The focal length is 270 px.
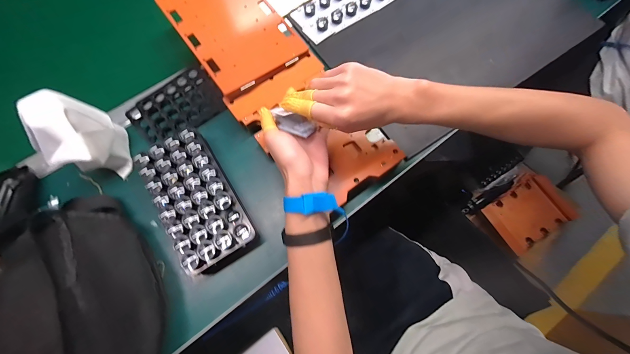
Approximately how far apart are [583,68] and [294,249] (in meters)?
0.835

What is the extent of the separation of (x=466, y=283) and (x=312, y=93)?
0.465 meters

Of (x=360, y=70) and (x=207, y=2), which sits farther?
(x=207, y=2)

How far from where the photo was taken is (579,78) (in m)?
0.659

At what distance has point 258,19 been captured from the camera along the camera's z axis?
0.460m

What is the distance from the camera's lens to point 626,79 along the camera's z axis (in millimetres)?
641

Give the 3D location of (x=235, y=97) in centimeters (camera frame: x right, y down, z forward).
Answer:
(-12.5, -12.6, 43.0)

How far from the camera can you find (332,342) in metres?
0.309

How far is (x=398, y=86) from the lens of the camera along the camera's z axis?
32.0 cm

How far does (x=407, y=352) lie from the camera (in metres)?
0.470

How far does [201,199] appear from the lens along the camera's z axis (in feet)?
1.219

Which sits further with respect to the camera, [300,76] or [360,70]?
[300,76]

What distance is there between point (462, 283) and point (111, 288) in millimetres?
570

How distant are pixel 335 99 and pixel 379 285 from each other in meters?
0.395

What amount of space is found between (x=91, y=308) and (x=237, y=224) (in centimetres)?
20.8

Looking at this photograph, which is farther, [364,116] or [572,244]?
[572,244]

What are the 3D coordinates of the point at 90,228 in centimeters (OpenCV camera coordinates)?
(-30.8, 7.0, 37.5)

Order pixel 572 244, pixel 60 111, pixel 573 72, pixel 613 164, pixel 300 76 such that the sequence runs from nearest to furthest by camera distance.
pixel 613 164 < pixel 60 111 < pixel 300 76 < pixel 573 72 < pixel 572 244

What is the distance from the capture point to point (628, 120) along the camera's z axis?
0.984 ft

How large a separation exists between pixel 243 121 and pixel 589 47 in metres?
0.848

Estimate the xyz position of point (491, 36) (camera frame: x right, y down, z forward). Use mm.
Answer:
(332, -263, 512)

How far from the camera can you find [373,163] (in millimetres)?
404

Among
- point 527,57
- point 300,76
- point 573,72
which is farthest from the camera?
point 573,72
